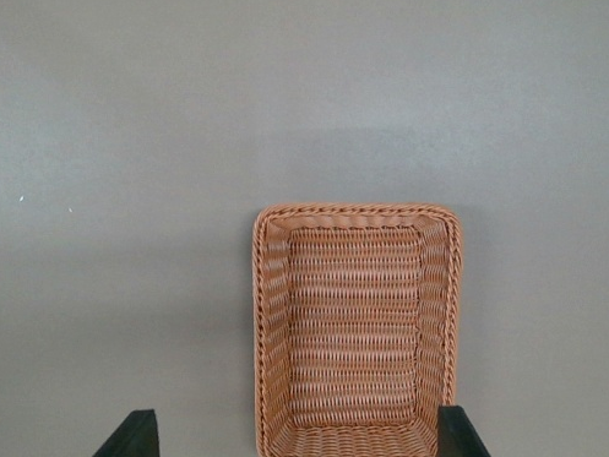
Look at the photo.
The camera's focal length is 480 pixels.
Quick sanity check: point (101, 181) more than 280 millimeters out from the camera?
yes
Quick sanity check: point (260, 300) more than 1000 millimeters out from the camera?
no
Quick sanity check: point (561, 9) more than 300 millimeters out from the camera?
yes
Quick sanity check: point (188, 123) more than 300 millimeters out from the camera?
yes
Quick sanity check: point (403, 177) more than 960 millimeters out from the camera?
no
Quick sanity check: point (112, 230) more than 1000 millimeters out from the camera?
no
